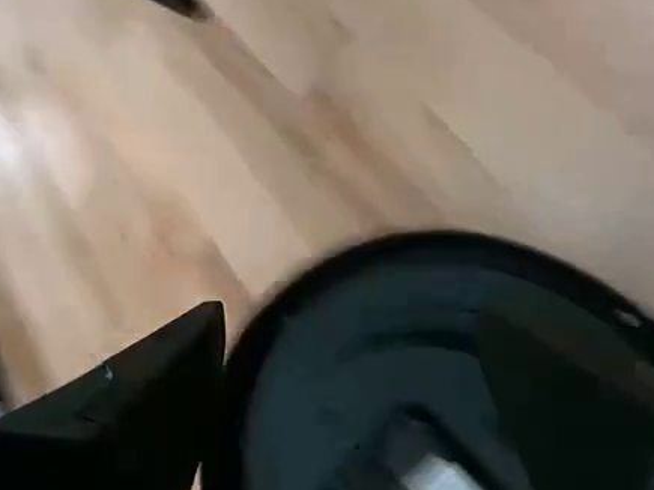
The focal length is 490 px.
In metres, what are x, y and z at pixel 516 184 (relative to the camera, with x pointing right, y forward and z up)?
(0.077, 0.202, 0.025)

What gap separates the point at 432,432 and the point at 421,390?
0.058 feet

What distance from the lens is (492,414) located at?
20.0 centimetres

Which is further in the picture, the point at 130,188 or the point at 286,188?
the point at 130,188

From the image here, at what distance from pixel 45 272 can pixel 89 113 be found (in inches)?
4.60

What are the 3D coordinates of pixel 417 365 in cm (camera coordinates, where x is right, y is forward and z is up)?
(3.9, 21.5, -5.3)

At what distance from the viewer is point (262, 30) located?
26.4 centimetres

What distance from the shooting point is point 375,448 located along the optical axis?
221 mm

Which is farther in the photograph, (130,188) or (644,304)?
(130,188)

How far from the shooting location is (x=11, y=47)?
375mm

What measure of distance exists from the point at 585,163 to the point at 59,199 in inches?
12.77

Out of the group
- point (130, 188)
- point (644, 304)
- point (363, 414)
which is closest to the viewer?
point (644, 304)

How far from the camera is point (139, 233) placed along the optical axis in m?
0.298

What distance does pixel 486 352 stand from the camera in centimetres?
10.2

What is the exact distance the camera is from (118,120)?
0.313m

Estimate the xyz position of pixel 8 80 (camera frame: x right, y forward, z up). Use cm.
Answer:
(-25.5, 37.5, 13.2)

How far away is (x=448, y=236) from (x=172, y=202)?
6.47 inches

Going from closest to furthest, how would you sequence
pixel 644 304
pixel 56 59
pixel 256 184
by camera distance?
pixel 644 304
pixel 256 184
pixel 56 59

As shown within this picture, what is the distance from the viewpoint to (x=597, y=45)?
0.191 meters

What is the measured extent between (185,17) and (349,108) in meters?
0.132

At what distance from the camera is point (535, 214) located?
7.78 inches

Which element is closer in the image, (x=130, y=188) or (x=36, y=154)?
(x=130, y=188)

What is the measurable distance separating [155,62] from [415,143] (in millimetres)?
181
